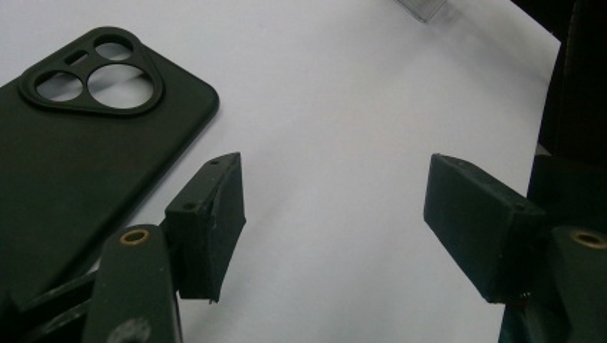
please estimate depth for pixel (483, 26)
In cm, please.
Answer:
38.0 cm
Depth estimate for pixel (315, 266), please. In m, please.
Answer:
0.163 m
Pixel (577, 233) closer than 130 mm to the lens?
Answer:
Yes
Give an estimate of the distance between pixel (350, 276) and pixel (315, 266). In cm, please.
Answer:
2.1 cm
